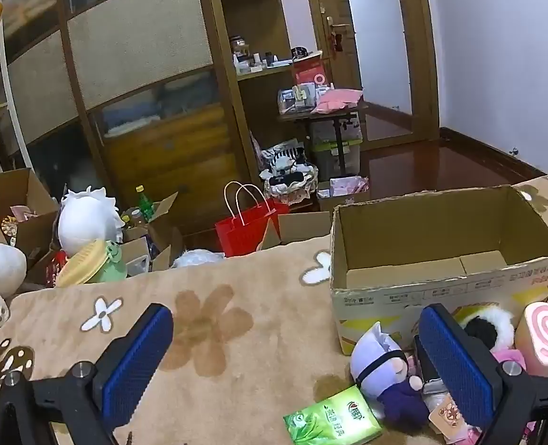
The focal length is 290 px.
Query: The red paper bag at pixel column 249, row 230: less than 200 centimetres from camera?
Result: yep
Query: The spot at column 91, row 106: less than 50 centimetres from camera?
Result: nope
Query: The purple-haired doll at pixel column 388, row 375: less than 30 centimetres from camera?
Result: yep
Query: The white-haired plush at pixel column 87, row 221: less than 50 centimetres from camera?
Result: nope
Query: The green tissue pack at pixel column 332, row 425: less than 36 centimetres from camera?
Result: yep
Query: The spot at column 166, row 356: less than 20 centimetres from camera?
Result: nope
